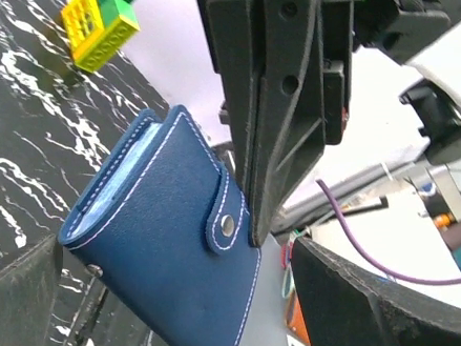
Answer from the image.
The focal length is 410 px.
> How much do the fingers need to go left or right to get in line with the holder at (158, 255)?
0.7 centimeters to the left
